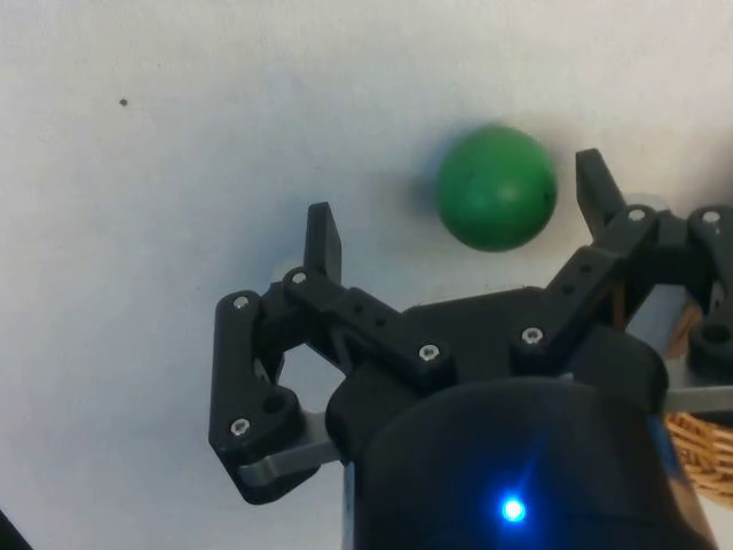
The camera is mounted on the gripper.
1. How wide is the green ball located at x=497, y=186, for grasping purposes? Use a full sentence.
The real-world width of the green ball located at x=497, y=186 is close to 3.9 cm.
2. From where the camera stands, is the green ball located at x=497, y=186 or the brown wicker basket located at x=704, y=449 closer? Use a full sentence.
Out of the green ball located at x=497, y=186 and the brown wicker basket located at x=704, y=449, closest to the camera is the green ball.
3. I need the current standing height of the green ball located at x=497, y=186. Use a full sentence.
The green ball located at x=497, y=186 rises 4.3 cm from the table.
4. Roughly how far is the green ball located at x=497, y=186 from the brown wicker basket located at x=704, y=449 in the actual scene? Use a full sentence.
The actual distance between the green ball located at x=497, y=186 and the brown wicker basket located at x=704, y=449 is close to 14.4 cm.
